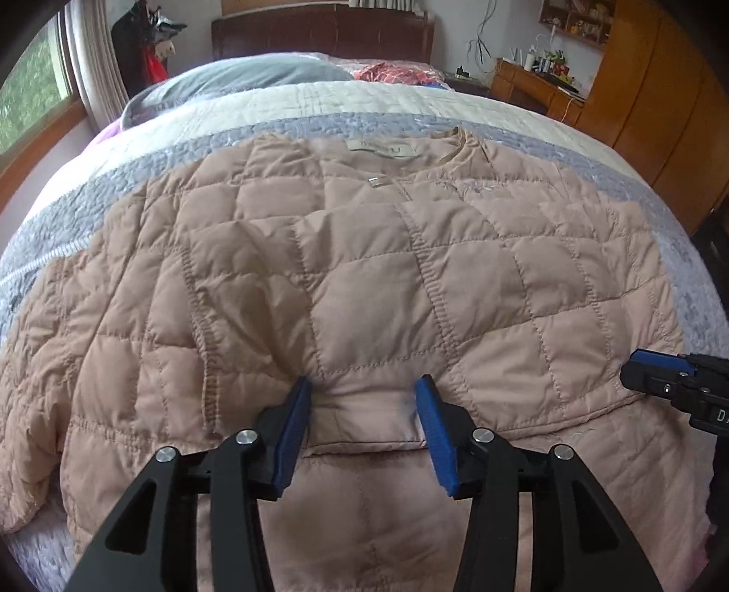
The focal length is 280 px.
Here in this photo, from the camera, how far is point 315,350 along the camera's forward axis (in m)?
0.11

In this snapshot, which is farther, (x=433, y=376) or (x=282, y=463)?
(x=433, y=376)

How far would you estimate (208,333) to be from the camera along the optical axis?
0.318 feet

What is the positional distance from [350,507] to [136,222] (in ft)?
0.69

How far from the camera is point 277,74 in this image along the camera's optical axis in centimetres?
52.7

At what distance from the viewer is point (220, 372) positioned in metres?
0.09

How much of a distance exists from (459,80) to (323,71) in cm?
186.0

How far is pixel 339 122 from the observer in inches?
10.33

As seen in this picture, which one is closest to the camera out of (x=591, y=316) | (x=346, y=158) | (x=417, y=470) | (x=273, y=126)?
(x=417, y=470)

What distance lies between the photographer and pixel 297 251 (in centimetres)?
12.6

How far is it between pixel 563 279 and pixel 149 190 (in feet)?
0.95

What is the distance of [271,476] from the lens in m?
0.06

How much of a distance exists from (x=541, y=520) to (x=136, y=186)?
36.1 centimetres

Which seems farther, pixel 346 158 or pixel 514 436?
pixel 346 158

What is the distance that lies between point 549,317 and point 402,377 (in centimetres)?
7.9

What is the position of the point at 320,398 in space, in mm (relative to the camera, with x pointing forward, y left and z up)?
(106, 17, -40)

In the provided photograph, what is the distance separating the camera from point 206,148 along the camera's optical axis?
234mm

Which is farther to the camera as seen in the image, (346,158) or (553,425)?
(346,158)

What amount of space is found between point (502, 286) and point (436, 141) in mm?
184

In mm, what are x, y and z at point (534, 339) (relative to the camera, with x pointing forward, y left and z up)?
(113, -78, -19)

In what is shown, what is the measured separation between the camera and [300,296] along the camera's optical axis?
118mm

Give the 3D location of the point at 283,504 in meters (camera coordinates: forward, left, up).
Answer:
(0.084, 0.031, -0.079)

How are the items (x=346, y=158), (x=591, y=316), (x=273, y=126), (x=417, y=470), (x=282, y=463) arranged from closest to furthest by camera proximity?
1. (x=282, y=463)
2. (x=417, y=470)
3. (x=591, y=316)
4. (x=346, y=158)
5. (x=273, y=126)
